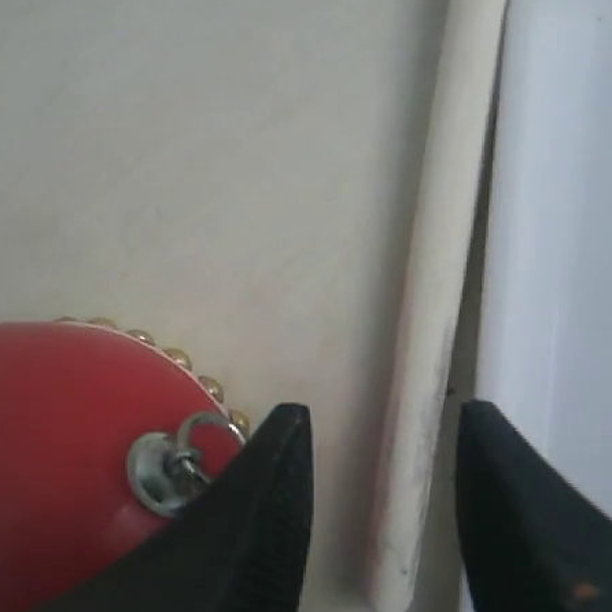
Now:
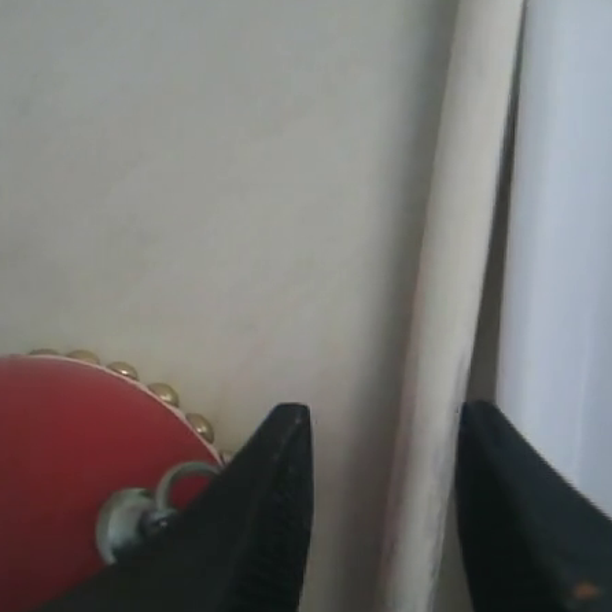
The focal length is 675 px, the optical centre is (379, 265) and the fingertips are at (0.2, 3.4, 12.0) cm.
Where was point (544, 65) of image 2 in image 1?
[522, 66]
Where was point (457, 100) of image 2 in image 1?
[445, 97]
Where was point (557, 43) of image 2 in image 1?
[534, 45]
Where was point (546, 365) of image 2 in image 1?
[521, 346]
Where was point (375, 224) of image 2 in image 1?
[370, 209]
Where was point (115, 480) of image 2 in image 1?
[140, 428]
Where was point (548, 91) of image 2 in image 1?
[525, 90]
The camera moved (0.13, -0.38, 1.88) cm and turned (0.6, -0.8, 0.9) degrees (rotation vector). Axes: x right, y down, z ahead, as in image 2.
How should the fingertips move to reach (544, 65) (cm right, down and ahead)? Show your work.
Match in image 1: (522, 66)
Lens distortion: small
Without the rotation = (522, 66) rotated by (-0.6, 0.8, -0.9) degrees = (528, 71)
Shift in x = 528 − 544 = -16 px
Pixels from centre = 528 − 379 = 149 px
Depth = (focal length × move right − pixels from centre × move ahead) / shift = (675 × 0.13 − 149 × 1.88) / (-16) = (87.75 − 280.12) / (-16) = -192.37 / (-16) = 12.0 cm
Right of the camera = (x − centre x) × depth / focal length = (544 − 379) × 12.0 / 675 = 2.9 cm
Down from the camera = (y − centre y) × depth / focal length = (65 − 265) × 12.0 / 675 = -3.6 cm
From the fingertips = (right, down, depth) − fingertips = (2.9, -3.6, 12.0) − (0.2, 3.4, 12.0) = (2.7, -7.0, 0.0) cm
Would the fingertips close on that exact spot? no
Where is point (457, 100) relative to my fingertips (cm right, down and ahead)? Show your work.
Match in image 1: (445, 97)
Lens distortion: small
Without the rotation = (445, 97) rotated by (-0.6, 0.8, -0.9) degrees = (452, 103)
Shift in x = 452 − 457 = -5 px, too small to triangulate
Depth by eye ≈ 13.6 cm
Right of the camera = (x − centre x) × depth / focal length = (457 − 379) × 13.6 / 675 = 1.6 cm
Down from the camera = (y − centre y) × depth / focal length = (100 − 265) × 13.6 / 675 = -3.3 cm
From the fingertips = (right, down, depth) − fingertips = (1.6, -3.3, 13.6) − (0.2, 3.4, 12.0) = (1.4, -6.7, 1.6) cm
Would the fingertips close on that exact spot? no
